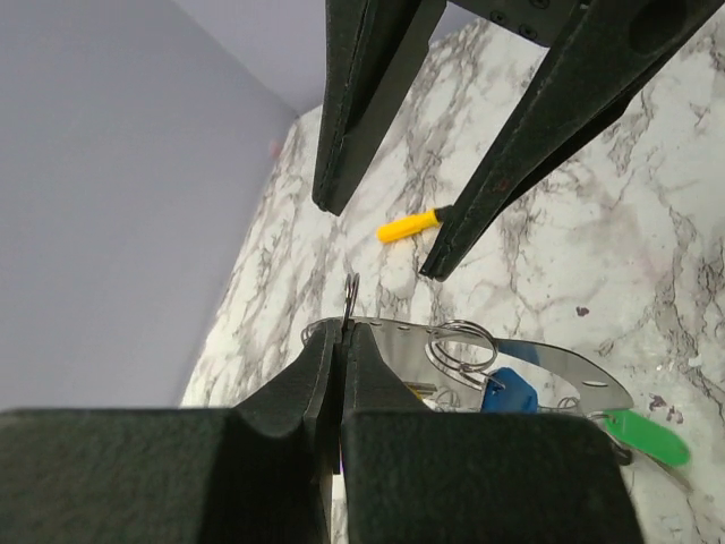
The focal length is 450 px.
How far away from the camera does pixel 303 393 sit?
87 millimetres

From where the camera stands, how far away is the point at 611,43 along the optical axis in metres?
0.080

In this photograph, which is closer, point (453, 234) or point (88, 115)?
point (453, 234)

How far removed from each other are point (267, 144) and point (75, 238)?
386 millimetres

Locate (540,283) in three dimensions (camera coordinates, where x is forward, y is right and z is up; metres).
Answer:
(0.358, 0.141, -0.005)

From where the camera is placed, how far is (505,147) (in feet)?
0.326

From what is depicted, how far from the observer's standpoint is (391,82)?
12.3cm

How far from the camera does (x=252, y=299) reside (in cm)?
66.0

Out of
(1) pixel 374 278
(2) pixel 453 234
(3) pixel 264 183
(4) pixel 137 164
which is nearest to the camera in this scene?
(2) pixel 453 234

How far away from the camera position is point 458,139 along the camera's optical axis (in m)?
0.514

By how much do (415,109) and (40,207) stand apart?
0.510m

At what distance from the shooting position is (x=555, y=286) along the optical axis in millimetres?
349

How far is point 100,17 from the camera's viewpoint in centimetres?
64.4

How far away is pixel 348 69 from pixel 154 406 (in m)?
0.665

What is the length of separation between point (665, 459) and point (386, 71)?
256 millimetres

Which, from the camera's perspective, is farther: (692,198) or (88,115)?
(88,115)

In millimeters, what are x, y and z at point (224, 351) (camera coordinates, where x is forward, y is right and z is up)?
(642, -205, -108)

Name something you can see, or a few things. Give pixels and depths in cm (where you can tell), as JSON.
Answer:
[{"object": "blue-headed key", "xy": [510, 397]}, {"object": "green-headed key", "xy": [646, 436], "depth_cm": 24.7}, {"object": "thin silver keyring", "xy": [350, 292]}]
